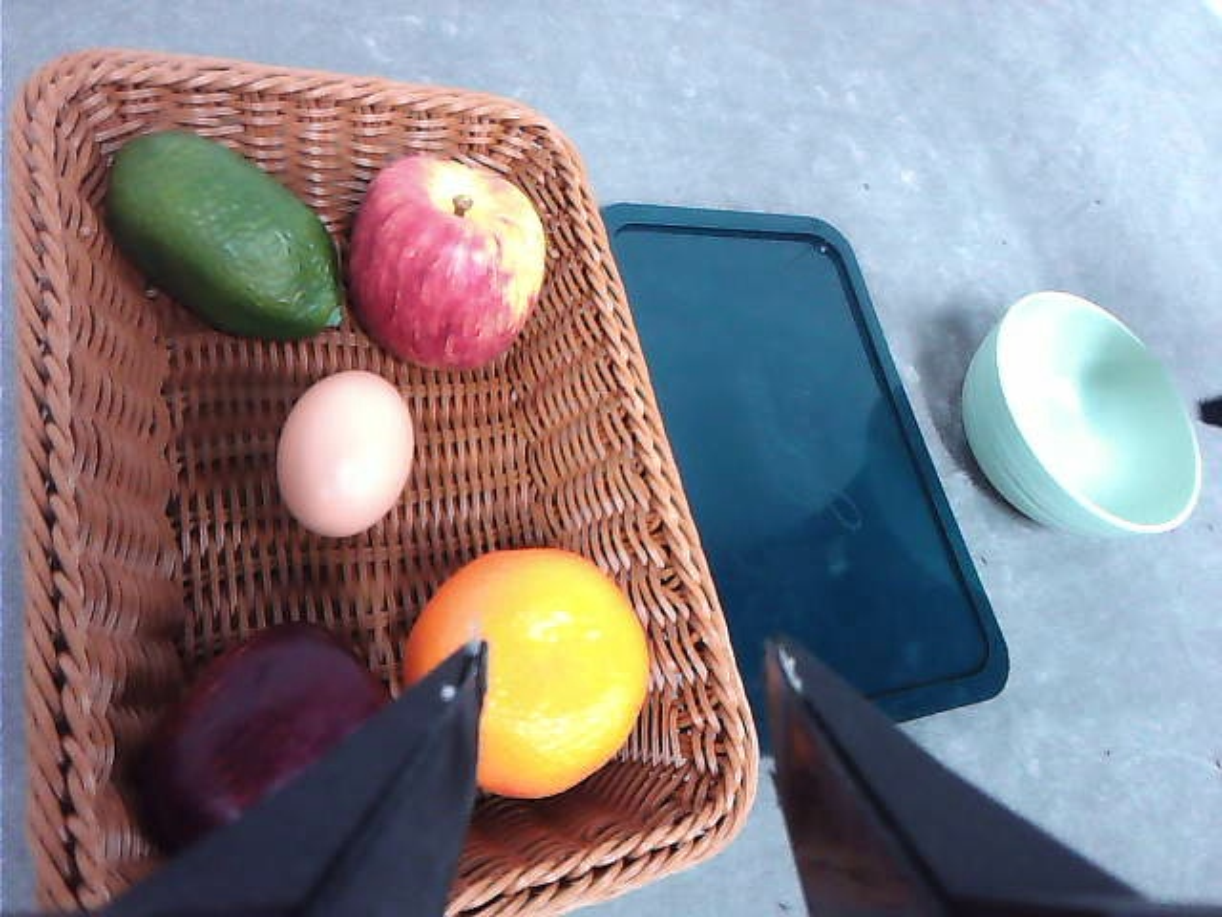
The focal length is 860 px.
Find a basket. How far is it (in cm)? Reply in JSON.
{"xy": [631, 575], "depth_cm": 31.8}
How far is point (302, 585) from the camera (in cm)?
30.1
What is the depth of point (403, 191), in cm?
30.3
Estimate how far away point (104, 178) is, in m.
0.300
